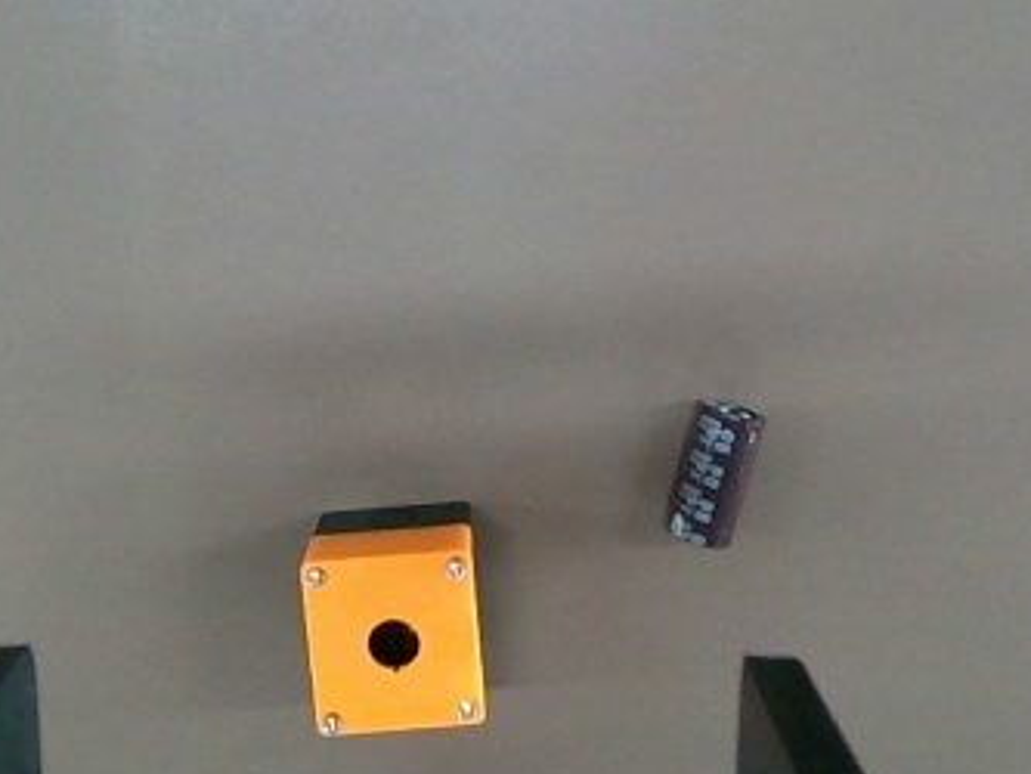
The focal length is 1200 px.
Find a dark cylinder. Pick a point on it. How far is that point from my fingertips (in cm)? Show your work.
Where the fingertips would meet: pixel (399, 685), depth ≈ 16.4 cm
Dark cylinder: pixel (722, 444), depth ≈ 53.7 cm
Ahead = object depth - fingertip depth = 53.7 - 16.4 = 37.3 cm
Right of the fingertips ≈ 12.0 cm
Down from the fingertips ≈ 2.8 cm
Total distance = sqrt(ahead^2 + right^2 + down^2) = sqrt(37.3^2 + 12.0^2 + 2.8^2) = 39.3 cm
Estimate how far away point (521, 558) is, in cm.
56.6
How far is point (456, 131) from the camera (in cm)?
54.3
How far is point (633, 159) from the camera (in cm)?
54.5
